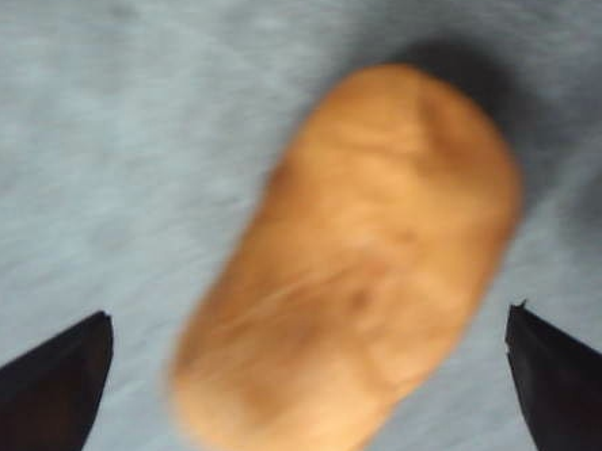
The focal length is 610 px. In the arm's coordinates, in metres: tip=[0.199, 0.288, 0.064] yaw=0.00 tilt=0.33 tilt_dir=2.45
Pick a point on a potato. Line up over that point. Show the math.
Potato: pixel (346, 267)
Going straight down, the gripper lands at: (314, 330)
Gap right in the image ≈ 0.007 m
Gap up in the image ≈ 0.015 m
Image right, in the arm's axes = (cos(yaw), sin(yaw)) = (cos(0.00), sin(0.00)) = (1.000, 0.000)
Image up, in the arm's axes = (-sin(yaw), cos(yaw)) = (0.000, 1.000)
Move = gap right × image right + gap up × image up = 0.007 × (1.000, 0.000) + 0.015 × (0.000, 1.000) = (0.007, 0.015) m
Goal = tip + move = (0.199, 0.288) + (0.007, 0.015) = (0.206, 0.303) m
Length of the move = √(0.007² + 0.015²) = 0.017 m
Lined up to begin with (within 0.02 m)? 0.017 < 0.02, so yes
